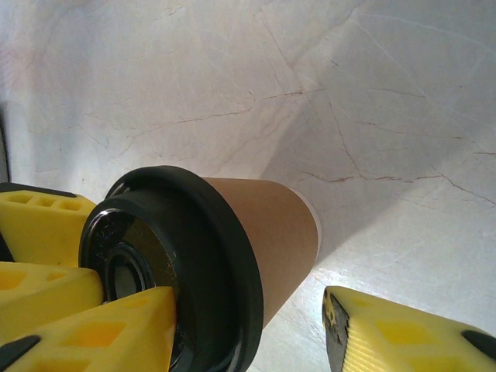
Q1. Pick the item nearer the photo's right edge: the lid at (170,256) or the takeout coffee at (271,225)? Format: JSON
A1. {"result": "the takeout coffee"}

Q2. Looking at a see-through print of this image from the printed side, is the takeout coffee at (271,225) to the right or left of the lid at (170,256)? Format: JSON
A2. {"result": "right"}

